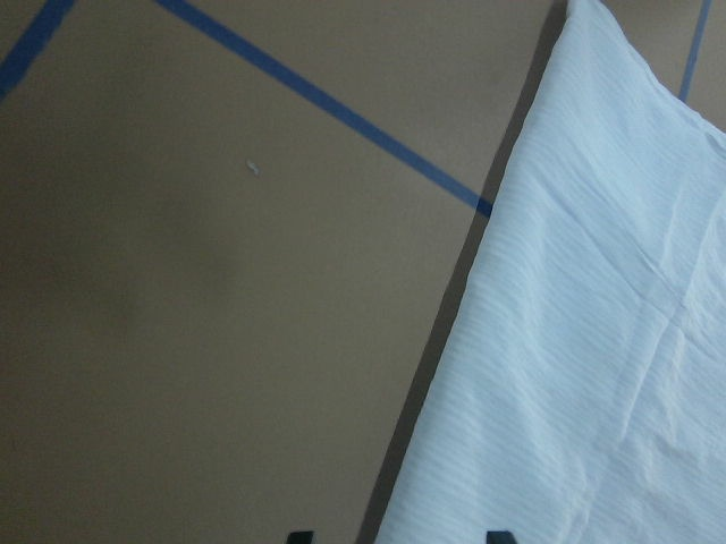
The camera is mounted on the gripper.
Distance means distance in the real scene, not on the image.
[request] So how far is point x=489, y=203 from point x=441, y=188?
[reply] 37 mm
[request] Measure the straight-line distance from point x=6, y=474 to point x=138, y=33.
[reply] 204 mm
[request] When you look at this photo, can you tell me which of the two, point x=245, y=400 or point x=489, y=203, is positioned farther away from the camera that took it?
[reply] point x=489, y=203
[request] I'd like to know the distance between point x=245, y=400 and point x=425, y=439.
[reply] 109 mm
